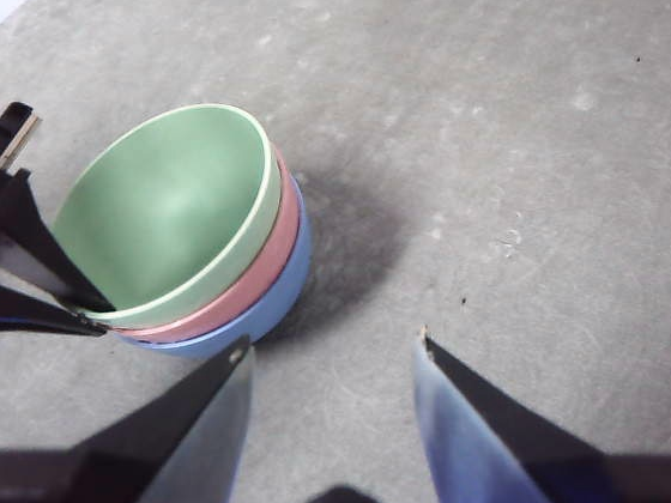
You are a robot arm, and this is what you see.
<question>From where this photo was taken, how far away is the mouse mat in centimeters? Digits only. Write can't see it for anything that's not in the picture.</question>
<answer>can't see it</answer>
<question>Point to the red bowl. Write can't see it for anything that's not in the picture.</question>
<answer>column 285, row 237</answer>
